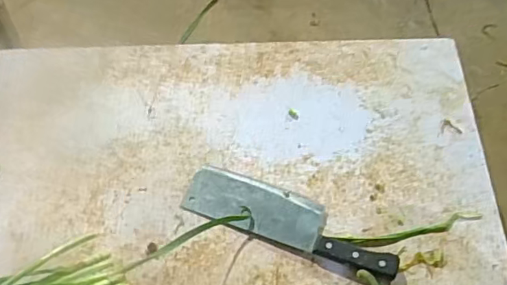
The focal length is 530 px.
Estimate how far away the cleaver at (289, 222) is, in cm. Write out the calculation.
Edge pixels: (187, 189), (399, 261)
Actual span ~ 27.3 cm
Span in the image = sqrt((399 - 187)**2 + (261 - 189)**2) = 224 px
Distance from the camera = focal length * actual span / span in the image = 530 * 27.3 / 224 = 64.6 cm
